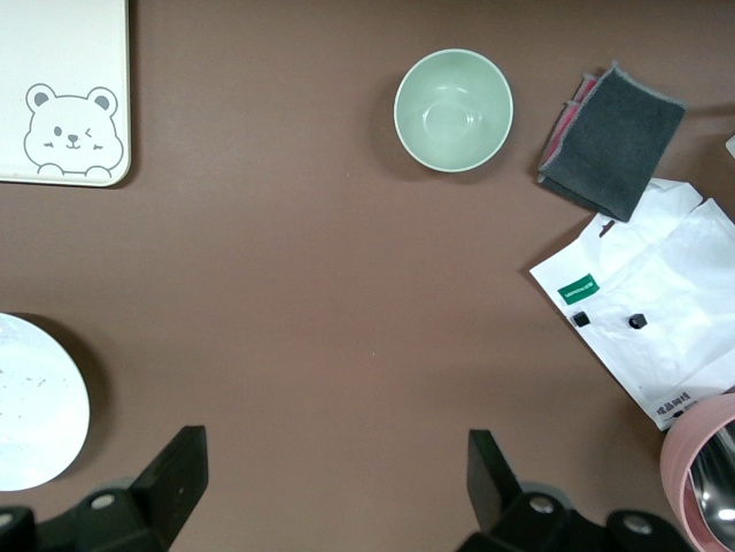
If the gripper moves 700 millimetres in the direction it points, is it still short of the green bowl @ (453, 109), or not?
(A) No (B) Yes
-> (A)
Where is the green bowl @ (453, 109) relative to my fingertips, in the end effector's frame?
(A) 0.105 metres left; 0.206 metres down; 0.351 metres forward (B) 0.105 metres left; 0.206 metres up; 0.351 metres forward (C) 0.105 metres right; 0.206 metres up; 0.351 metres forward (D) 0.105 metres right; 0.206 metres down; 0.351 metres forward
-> (C)
